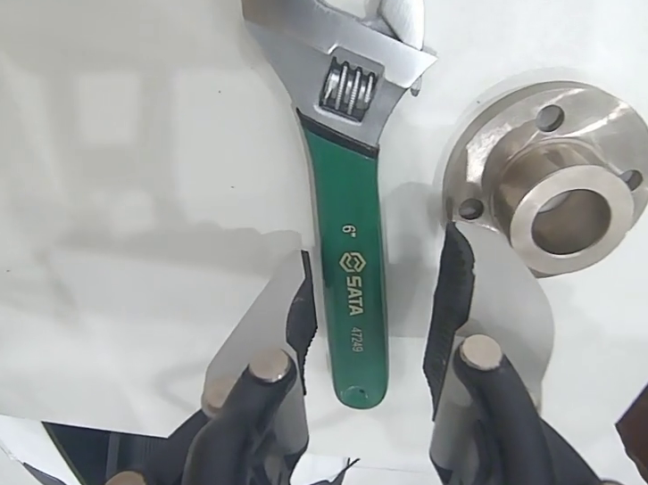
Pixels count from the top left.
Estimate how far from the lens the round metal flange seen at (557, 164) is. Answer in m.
0.097m

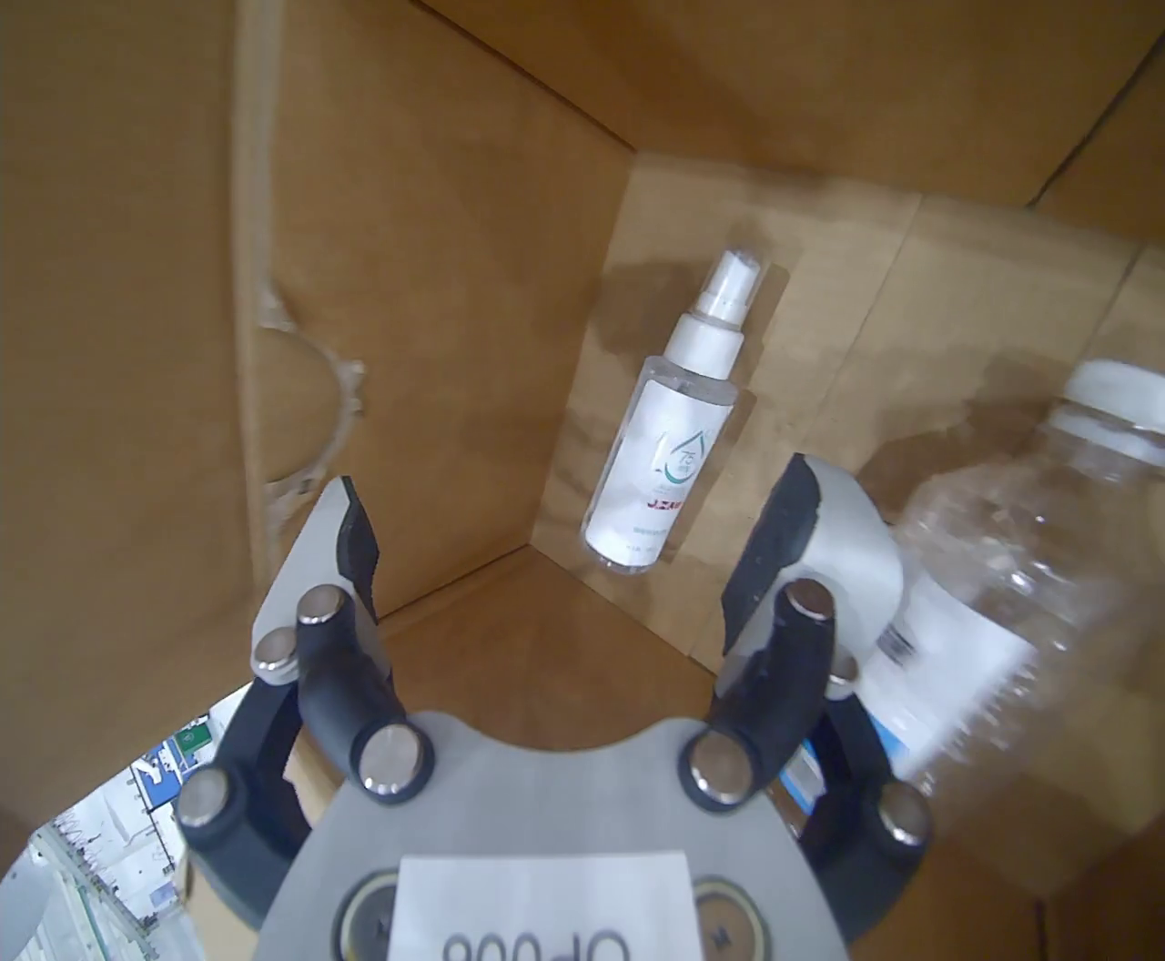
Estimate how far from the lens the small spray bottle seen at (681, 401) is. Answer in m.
0.155m

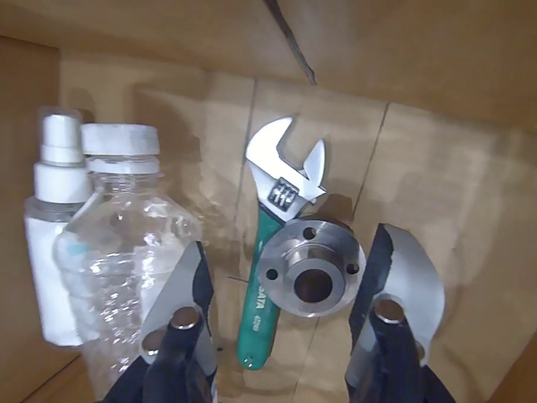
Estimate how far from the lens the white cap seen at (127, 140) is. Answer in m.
0.122m

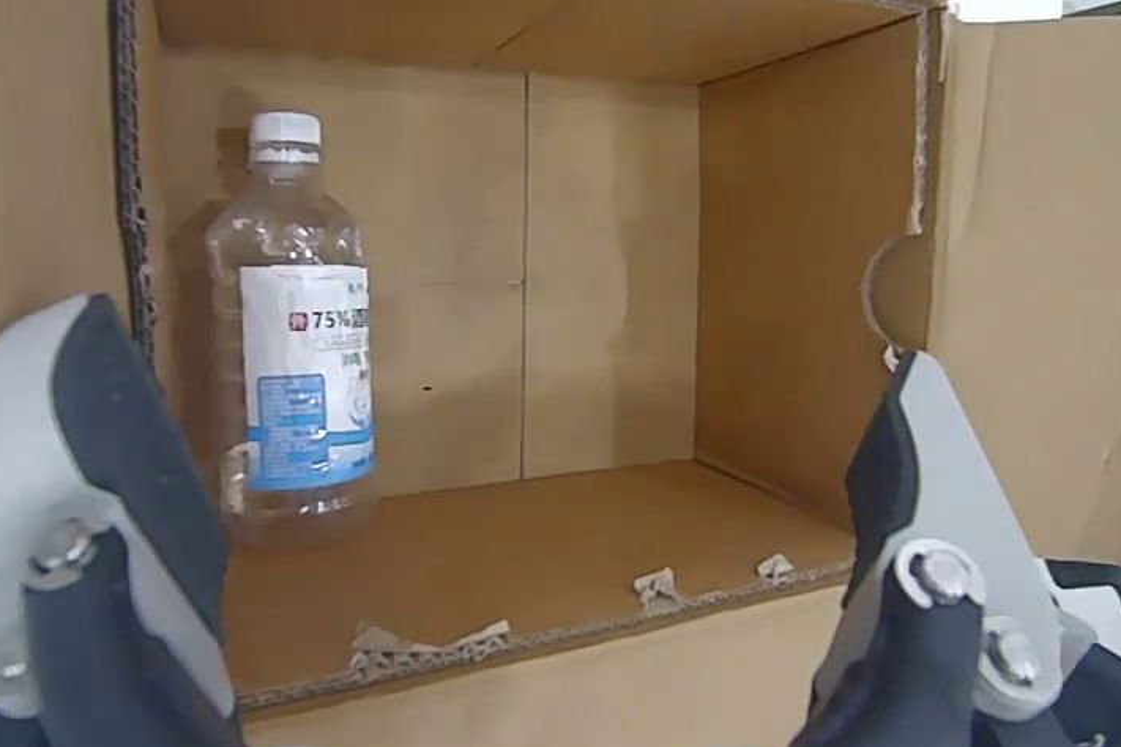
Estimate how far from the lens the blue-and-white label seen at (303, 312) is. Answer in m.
0.298m

